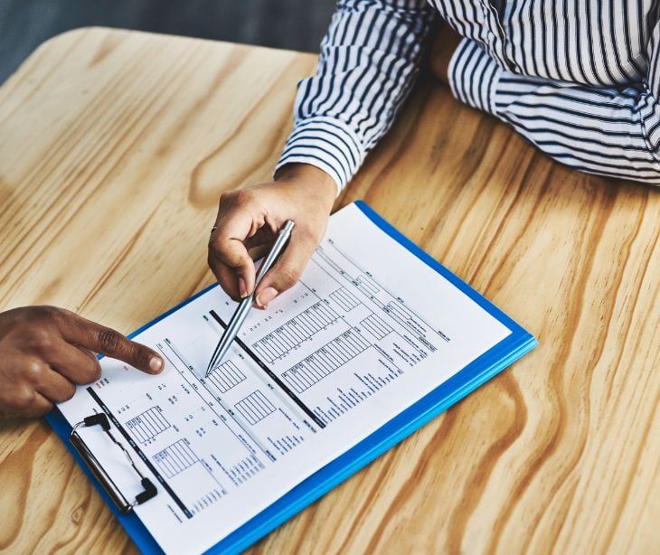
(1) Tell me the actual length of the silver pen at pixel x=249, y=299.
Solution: 145 mm
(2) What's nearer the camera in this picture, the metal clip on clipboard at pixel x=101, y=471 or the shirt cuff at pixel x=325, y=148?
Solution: the metal clip on clipboard
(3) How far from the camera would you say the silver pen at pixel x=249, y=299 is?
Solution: 922 mm
